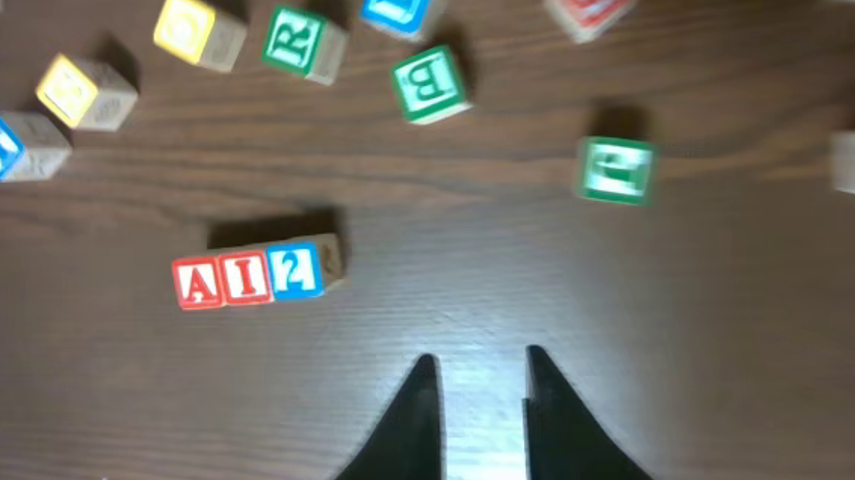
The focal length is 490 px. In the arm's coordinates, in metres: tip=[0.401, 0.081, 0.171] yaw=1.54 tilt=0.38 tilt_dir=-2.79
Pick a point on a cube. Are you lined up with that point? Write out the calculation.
Cube: at (307, 41)
Spot straight below the gripper: (518, 246)
Error right in the image: about -0.107 m
Error up in the image: about 0.109 m
Image right, in the arm's axes = (cos(yaw), sin(yaw)) = (cos(1.54), sin(1.54)) = (0.031, 1.000)
Image up, in the arm's axes = (-sin(yaw), cos(yaw)) = (-1.000, 0.031)
Move = error right * image right + error up * image up = -0.107 * (0.031, 1.000) + 0.109 * (-1.000, 0.031) = (-0.112, -0.104) m
New position = tip + move = (0.401, 0.081) + (-0.112, -0.104) = (0.289, -0.023) m
Length of the move = sqrt((-0.112)^2 + (-0.104)^2) = 0.153 m
Lined up (within 0.02 m)? 0.153 >= 0.02, so no
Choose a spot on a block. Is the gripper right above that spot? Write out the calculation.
Block: at (198, 32)
Spot straight below the gripper: (518, 246)
Error right in the image: about -0.169 m
Error up in the image: about 0.116 m
Image right, in the arm's axes = (cos(yaw), sin(yaw)) = (cos(1.54), sin(1.54)) = (0.031, 1.000)
Image up, in the arm's axes = (-sin(yaw), cos(yaw)) = (-1.000, 0.031)
Move = error right * image right + error up * image up = -0.169 * (0.031, 1.000) + 0.116 * (-1.000, 0.031) = (-0.121, -0.165) m
New position = tip + move = (0.401, 0.081) + (-0.121, -0.165) = (0.280, -0.084) m
Length of the move = sqrt((-0.121)^2 + (-0.165)^2) = 0.205 m
Lined up (within 0.02 m)? 0.205 >= 0.02, so no
